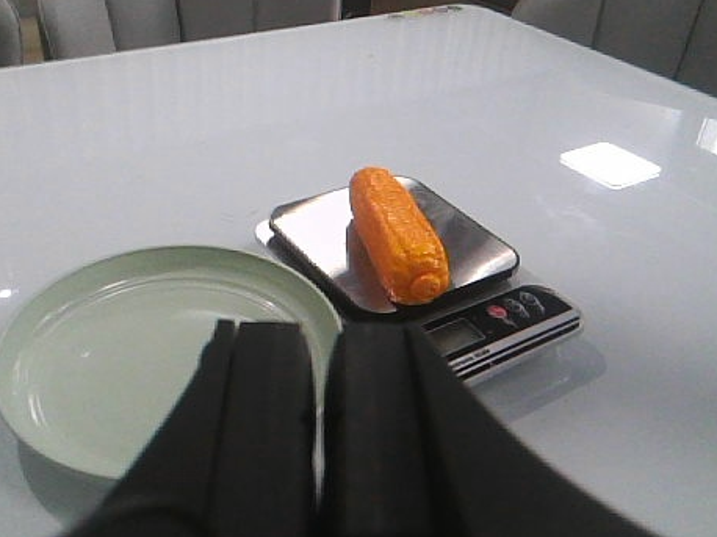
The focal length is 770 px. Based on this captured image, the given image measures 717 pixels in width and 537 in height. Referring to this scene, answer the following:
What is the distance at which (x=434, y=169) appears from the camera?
2.345 feet

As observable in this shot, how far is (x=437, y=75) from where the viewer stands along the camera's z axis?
0.914m

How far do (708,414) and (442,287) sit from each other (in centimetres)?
17.6

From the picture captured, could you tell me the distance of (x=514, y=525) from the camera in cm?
7.0

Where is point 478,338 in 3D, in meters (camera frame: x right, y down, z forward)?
(0.074, 0.043, 0.484)

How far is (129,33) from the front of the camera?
116.3cm

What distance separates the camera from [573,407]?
47.7cm

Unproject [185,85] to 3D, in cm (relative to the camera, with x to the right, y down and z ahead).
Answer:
(-19.2, -20.2, 82.9)

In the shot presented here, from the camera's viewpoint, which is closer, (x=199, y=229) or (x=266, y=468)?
(x=266, y=468)

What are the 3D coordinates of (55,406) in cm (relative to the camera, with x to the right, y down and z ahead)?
(-16.5, 7.5, 42.1)

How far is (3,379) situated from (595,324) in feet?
1.240

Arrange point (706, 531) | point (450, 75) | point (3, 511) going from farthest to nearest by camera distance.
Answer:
point (450, 75) > point (706, 531) > point (3, 511)

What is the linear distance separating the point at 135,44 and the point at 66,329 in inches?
32.58

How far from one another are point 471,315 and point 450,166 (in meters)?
0.255

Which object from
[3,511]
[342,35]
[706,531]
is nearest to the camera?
[3,511]

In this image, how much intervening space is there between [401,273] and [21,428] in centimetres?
22.1

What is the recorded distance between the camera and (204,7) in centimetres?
122.6

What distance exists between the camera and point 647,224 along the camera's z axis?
2.179 ft

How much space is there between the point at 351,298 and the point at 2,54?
2.469ft

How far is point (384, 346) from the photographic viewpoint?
0.108m

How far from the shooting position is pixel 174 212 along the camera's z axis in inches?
24.27

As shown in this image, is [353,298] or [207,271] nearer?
[353,298]

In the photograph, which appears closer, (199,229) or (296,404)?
(296,404)
